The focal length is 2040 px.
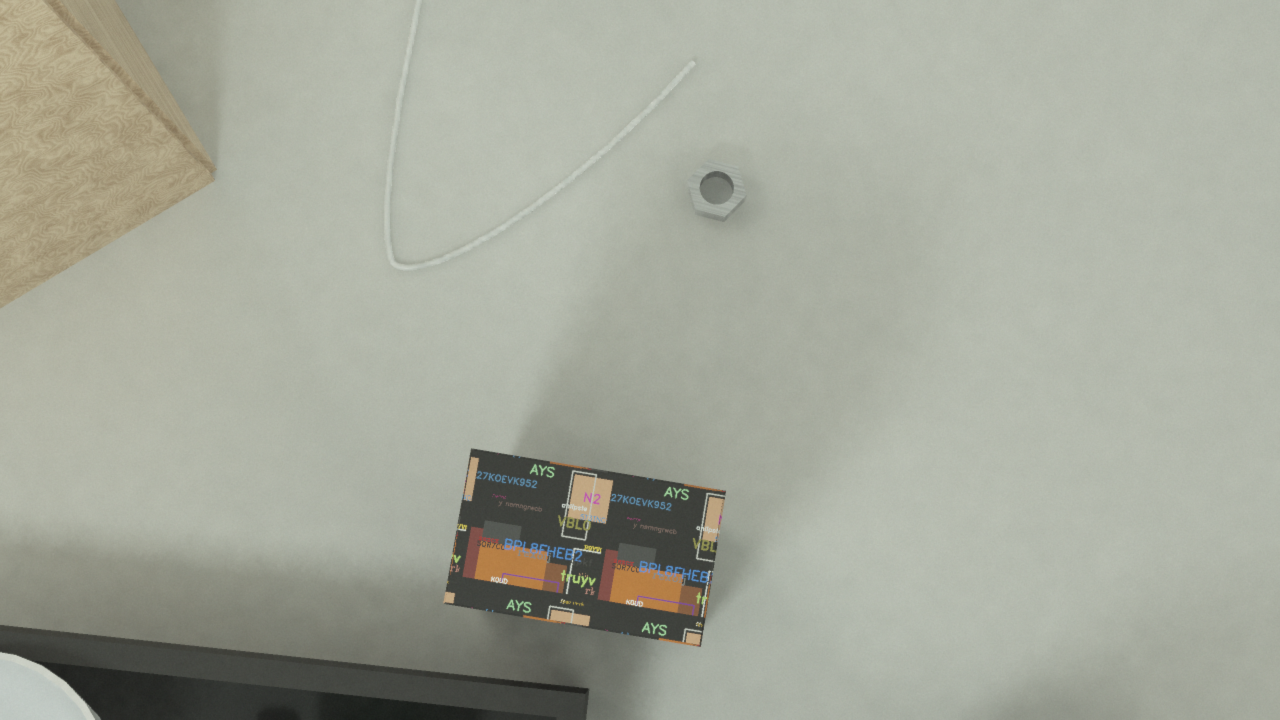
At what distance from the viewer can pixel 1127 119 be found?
1.006 meters

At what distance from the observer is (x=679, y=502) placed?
805 millimetres

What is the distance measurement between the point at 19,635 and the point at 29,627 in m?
0.077

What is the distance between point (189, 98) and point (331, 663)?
0.289 m

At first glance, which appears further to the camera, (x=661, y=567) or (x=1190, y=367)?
(x=1190, y=367)

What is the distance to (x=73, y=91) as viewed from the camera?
801 mm

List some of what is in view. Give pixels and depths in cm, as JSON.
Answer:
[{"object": "box", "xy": [585, 547], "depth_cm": 80.3}]

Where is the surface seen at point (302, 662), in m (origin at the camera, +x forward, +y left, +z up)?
(0.909, 0.150, -0.135)

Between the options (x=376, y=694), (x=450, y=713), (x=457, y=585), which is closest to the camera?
(x=457, y=585)

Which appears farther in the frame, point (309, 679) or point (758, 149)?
point (758, 149)

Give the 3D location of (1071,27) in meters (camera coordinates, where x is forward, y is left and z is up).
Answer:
(1.012, -0.214, 0.165)

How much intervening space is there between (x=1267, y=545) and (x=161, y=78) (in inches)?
22.93

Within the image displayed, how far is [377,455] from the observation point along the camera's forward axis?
98.5 centimetres

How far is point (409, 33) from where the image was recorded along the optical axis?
101.0 cm

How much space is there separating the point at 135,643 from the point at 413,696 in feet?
0.433

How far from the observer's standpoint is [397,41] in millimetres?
1011

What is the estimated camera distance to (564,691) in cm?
89.9

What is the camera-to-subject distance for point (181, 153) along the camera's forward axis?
93.8 cm
